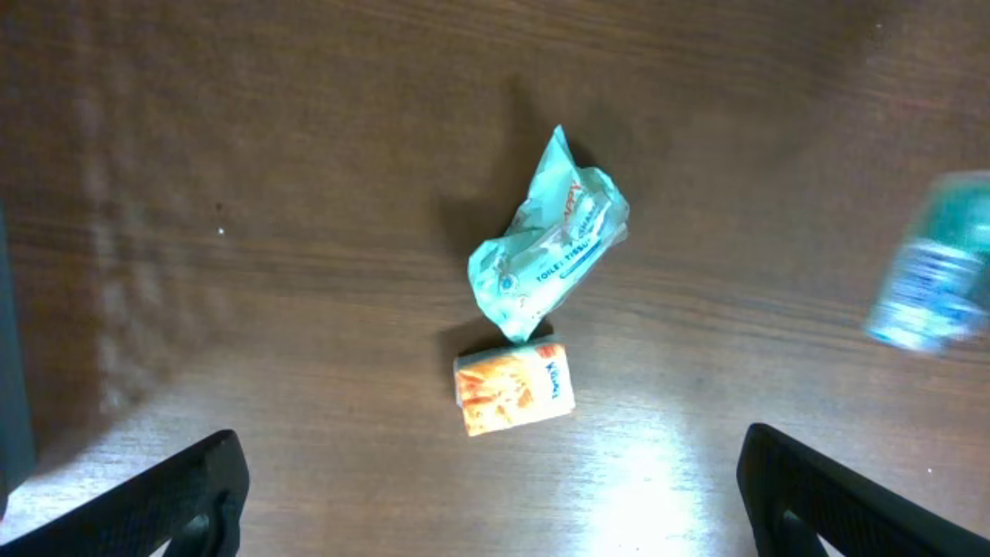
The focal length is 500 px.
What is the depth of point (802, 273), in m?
0.365
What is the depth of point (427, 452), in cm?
36.6
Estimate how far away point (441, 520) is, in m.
0.382
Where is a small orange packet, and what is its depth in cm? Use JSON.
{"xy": [514, 392], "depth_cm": 33.3}
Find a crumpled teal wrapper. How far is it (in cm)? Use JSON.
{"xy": [551, 254], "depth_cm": 29.4}
